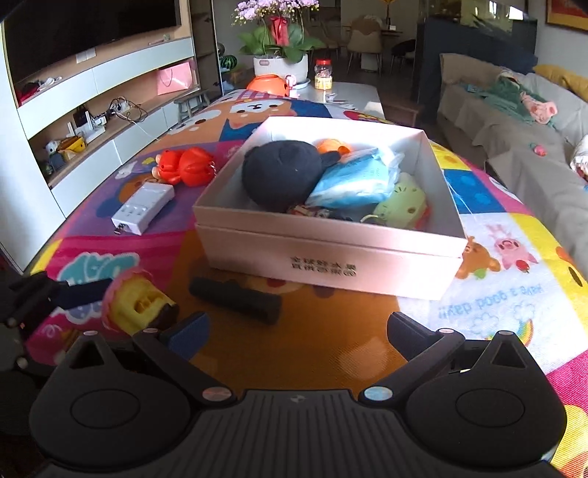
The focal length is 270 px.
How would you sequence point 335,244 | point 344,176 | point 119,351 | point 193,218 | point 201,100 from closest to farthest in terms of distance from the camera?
point 119,351 < point 335,244 < point 344,176 < point 193,218 < point 201,100

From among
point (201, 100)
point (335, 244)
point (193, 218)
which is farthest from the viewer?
point (201, 100)

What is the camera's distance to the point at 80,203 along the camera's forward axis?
1.272m

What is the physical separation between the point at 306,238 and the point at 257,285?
0.218ft

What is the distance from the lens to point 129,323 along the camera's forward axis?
0.157 meters

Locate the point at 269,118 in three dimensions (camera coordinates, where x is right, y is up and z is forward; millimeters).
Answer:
(-36, 161, 311)

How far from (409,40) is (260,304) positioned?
4078 millimetres

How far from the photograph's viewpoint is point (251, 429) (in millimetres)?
44

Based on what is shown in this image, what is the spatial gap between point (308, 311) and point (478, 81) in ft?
6.324

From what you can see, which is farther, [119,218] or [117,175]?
[117,175]

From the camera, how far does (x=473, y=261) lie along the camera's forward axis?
0.225 meters

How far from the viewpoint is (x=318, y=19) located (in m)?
3.477

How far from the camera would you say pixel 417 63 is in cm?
168.3

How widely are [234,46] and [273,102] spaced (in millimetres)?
2988

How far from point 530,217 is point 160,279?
45.0cm

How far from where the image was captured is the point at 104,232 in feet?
0.890

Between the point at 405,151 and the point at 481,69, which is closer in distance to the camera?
the point at 405,151

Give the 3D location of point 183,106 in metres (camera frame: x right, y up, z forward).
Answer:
(-0.987, 1.214, 1.957)

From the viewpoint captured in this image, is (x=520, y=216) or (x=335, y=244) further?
(x=520, y=216)

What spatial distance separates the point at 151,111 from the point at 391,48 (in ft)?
10.893

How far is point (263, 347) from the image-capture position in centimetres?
18.4

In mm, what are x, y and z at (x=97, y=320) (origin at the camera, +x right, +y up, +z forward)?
(-185, -66, 195)

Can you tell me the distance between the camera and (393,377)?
0.062 metres
